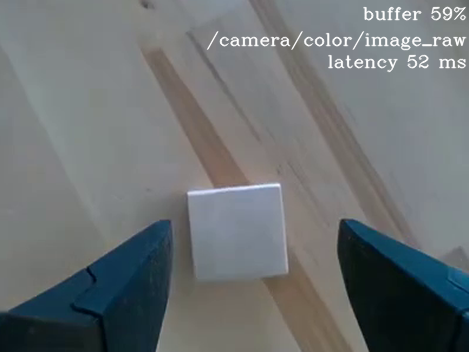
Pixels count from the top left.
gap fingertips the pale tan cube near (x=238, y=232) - 0.025 meters
